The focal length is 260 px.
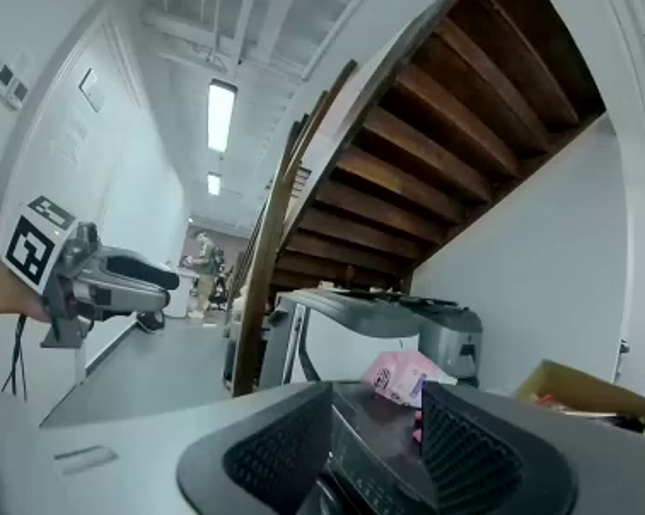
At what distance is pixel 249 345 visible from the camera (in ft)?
6.199

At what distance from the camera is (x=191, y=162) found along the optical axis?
390.8cm

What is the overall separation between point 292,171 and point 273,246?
1.916ft

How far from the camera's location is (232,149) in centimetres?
326.2

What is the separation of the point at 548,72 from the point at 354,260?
6.094 feet

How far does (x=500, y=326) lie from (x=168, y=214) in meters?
4.315

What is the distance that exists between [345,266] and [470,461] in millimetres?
2229

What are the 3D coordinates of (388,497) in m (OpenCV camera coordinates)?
(0.087, 0.393, 0.320)

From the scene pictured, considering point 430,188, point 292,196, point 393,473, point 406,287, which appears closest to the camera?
point 393,473

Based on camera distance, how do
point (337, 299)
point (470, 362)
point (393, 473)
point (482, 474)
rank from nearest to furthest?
point (482, 474) → point (393, 473) → point (337, 299) → point (470, 362)

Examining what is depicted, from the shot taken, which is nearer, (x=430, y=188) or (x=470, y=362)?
(x=470, y=362)

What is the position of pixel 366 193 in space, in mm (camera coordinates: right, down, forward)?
(281, -430, 1681)

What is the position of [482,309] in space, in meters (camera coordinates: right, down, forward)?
(1.101, 0.369, 1.556)

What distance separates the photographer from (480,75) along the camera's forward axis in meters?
0.922

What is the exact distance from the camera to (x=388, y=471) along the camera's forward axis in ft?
1.101

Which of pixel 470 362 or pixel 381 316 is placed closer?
pixel 381 316

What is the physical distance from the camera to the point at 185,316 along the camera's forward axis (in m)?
4.439

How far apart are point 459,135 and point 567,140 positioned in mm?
762

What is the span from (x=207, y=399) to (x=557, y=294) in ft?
8.472

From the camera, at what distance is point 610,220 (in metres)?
0.870

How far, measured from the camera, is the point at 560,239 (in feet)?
3.689

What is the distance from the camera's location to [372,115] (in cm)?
119.1

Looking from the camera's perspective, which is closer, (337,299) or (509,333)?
(337,299)
